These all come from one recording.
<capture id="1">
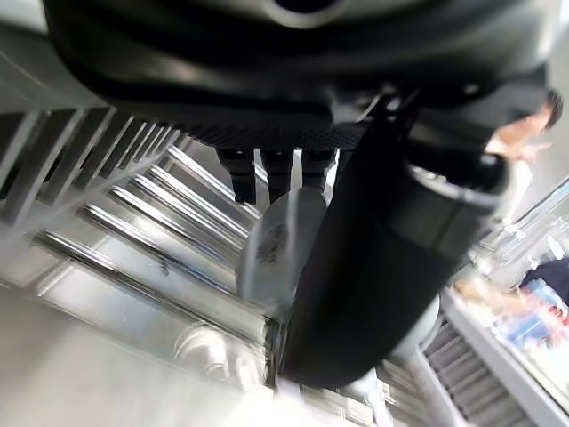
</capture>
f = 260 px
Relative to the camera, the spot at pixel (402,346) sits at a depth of 2.4 inches.
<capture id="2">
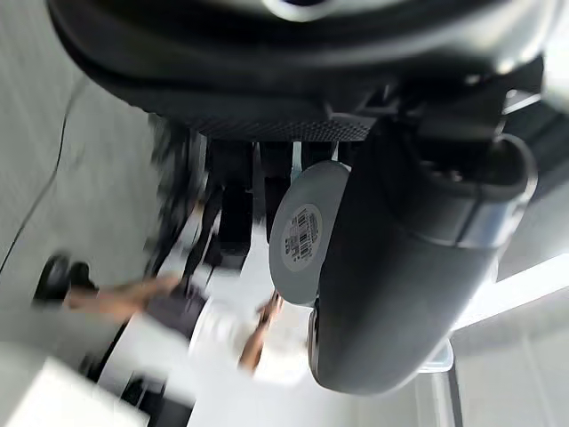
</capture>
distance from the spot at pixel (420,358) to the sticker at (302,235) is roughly 2.2 inches
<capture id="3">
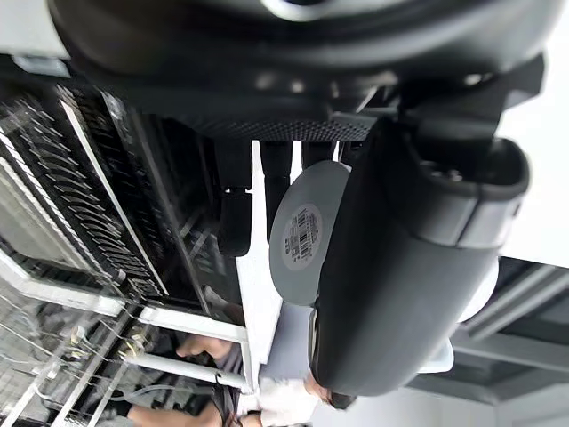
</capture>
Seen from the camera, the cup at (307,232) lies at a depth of 4.1 inches.
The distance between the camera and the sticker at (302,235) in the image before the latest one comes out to 4.1 inches.
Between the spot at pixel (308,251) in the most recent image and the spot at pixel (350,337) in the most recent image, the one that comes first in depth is the spot at pixel (350,337) in the most recent image.
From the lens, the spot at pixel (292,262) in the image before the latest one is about 4.1 inches away.
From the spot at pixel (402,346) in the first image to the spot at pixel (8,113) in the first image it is 4.5 inches.
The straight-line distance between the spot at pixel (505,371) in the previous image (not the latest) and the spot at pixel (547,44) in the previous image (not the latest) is 98.1 inches.
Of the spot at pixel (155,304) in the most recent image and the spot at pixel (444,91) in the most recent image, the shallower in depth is the spot at pixel (444,91) in the most recent image.
